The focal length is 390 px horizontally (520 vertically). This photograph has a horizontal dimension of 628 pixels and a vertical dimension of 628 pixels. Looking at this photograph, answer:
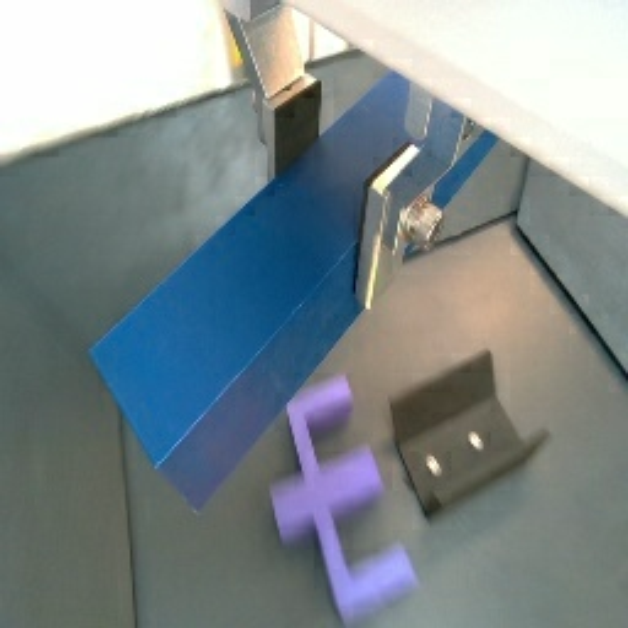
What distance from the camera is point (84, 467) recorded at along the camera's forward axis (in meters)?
0.370

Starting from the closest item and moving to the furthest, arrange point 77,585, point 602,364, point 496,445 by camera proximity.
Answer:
point 77,585, point 496,445, point 602,364

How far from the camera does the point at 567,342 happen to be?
17.83 inches

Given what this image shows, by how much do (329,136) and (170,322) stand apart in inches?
3.63

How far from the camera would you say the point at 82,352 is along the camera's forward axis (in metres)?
0.431

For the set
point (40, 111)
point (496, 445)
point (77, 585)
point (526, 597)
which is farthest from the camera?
point (40, 111)

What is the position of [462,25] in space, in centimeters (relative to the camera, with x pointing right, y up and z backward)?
(2.7, 3.8, -6.5)

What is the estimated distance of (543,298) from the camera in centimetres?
48.3

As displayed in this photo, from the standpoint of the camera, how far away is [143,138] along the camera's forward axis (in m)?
0.428

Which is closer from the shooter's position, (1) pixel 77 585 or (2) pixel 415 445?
(1) pixel 77 585

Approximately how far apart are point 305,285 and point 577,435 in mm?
406

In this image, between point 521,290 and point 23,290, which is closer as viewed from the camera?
point 23,290

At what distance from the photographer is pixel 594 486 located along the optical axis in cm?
37.8

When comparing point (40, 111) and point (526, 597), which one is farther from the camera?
point (40, 111)

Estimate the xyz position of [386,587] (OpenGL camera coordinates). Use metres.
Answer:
(0.067, -0.170, -0.319)

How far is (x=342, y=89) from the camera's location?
470 millimetres

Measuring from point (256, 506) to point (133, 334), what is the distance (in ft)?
0.959

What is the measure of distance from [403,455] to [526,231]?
0.310m

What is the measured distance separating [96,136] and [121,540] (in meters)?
0.319

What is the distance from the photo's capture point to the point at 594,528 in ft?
1.185

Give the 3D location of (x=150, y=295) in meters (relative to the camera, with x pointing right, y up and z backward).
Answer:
(-0.053, 0.005, -0.131)

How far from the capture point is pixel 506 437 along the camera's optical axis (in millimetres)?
396

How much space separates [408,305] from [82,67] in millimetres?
462
